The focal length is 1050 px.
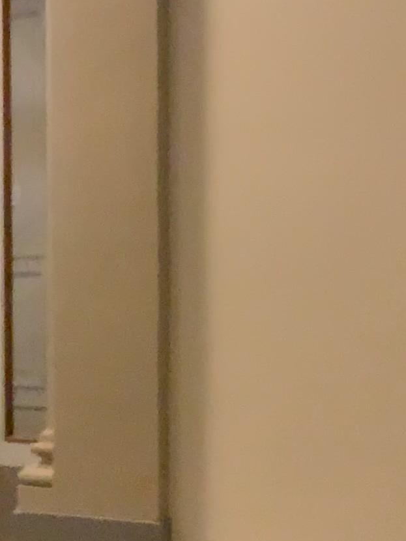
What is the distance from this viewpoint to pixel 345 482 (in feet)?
10.0

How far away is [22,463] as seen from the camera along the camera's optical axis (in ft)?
13.3

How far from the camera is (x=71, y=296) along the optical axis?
335cm

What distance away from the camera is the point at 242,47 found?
10.5 ft

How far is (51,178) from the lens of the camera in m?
3.38

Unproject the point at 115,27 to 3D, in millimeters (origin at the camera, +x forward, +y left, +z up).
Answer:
(3293, 272, 753)

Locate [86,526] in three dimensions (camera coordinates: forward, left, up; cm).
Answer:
(330, 37, -81)

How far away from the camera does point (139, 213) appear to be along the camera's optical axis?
3243 millimetres

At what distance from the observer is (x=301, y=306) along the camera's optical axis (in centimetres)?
312

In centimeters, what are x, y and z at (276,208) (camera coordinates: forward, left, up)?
(315, -22, 18)

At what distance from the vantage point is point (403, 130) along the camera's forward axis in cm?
301

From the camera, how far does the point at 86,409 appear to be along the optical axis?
332 centimetres
